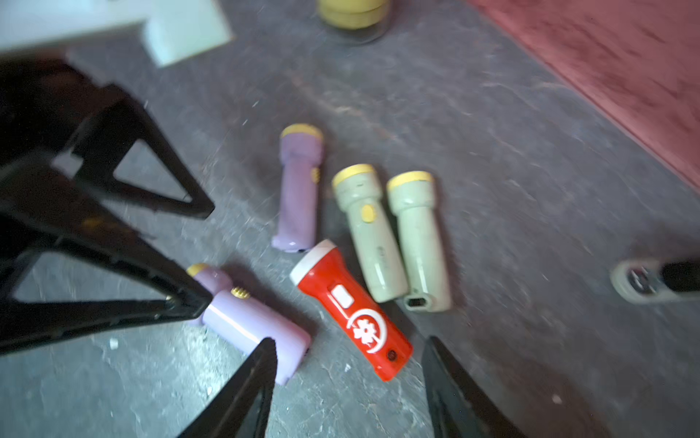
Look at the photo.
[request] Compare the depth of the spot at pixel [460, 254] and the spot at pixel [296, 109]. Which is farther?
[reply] spot at pixel [296, 109]
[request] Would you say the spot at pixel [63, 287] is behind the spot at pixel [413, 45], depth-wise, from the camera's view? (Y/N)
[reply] N.
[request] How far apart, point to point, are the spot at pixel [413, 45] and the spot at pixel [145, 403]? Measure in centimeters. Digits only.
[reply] 49.3
